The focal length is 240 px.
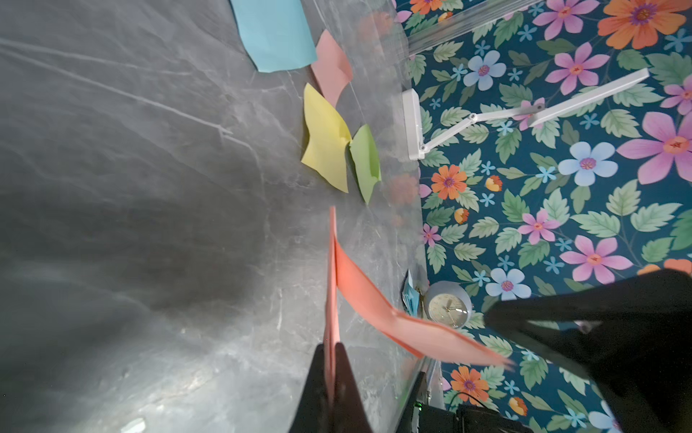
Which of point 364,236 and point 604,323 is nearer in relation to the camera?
point 604,323

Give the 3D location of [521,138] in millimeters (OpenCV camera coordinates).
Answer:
(445, -178, 572)

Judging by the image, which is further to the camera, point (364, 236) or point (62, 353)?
point (364, 236)

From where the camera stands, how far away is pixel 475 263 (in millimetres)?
630

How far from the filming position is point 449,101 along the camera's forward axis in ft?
2.123

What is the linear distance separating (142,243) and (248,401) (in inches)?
4.08

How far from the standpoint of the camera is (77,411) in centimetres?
8.3

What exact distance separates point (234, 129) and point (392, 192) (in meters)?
0.315

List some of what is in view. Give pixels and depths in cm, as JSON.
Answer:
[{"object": "small round clock", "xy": [447, 309], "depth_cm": 47.9}]

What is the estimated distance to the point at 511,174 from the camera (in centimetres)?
58.3

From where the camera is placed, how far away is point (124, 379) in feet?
0.312

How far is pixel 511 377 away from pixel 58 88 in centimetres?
84.5

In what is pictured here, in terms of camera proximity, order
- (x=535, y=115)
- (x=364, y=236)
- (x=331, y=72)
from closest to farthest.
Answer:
(x=331, y=72) < (x=364, y=236) < (x=535, y=115)

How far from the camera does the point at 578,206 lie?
525 mm

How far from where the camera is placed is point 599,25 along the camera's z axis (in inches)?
19.60

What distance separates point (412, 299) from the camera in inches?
17.48

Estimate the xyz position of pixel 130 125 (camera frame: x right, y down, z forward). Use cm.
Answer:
(-8.8, -3.8, 10.4)

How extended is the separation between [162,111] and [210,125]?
0.024 metres
